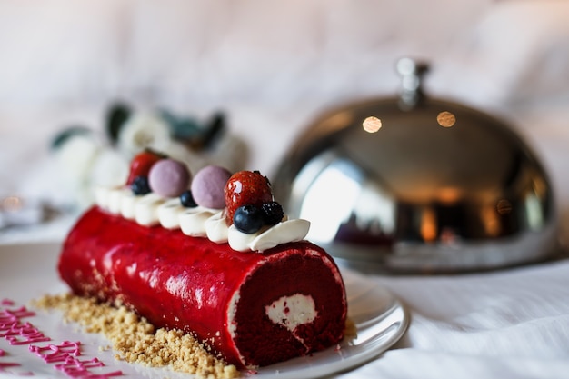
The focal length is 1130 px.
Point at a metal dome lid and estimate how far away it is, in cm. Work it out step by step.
Position in the image: (420, 184)
Opposite edges: (281, 163), (554, 209)
Apparent size = √((554 - 281)² + (209 - 163)²) = 277 px
Real size ≈ 21.1 cm
Depth = focal length · real size / apparent size = 1130 · 21.1 / 277 = 86.1 cm
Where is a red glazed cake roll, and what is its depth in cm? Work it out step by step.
Position in the image: (211, 285)
Opposite edges: (64, 247), (344, 321)
Apparent size = √((344 - 64)² + (321 - 247)²) = 290 px
Real size ≈ 17.1 cm
Depth = focal length · real size / apparent size = 1130 · 17.1 / 290 = 66.6 cm
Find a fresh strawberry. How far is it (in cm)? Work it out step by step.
Position in the image: (245, 192)
Opposite edges: (225, 205), (266, 178)
Apparent size = √((266 - 225)² + (205 - 178)²) = 49 px
Real size ≈ 2.8 cm
Depth = focal length · real size / apparent size = 1130 · 2.8 / 49 = 64.6 cm
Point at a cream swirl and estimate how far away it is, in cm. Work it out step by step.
Position in the image: (196, 221)
Opposite edges: (96, 199), (302, 239)
Apparent size = √((302 - 96)² + (239 - 199)²) = 210 px
Real size ≈ 12.8 cm
Depth = focal length · real size / apparent size = 1130 · 12.8 / 210 = 68.9 cm
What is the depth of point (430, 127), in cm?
87.4
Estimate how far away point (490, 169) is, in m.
0.861
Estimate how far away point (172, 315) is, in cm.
68.8
